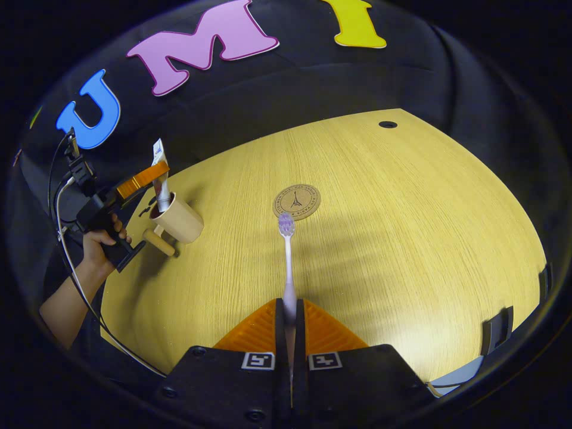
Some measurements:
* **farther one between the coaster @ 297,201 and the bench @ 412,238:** the coaster
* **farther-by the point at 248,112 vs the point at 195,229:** 12.0 cm
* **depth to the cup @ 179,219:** 33.3 cm
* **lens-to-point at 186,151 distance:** 57.5 cm
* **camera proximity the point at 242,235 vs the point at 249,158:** the point at 242,235
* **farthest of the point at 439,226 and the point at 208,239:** the point at 208,239
